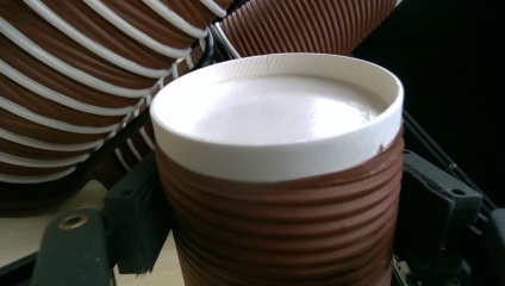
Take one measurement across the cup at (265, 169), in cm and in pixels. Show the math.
True span ≈ 6.3 cm
Endpoints: (159, 169), (400, 169)
Span in pixels = 400 − 159 = 241 px
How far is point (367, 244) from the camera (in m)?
0.064
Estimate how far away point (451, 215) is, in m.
0.064
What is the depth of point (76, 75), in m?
0.103
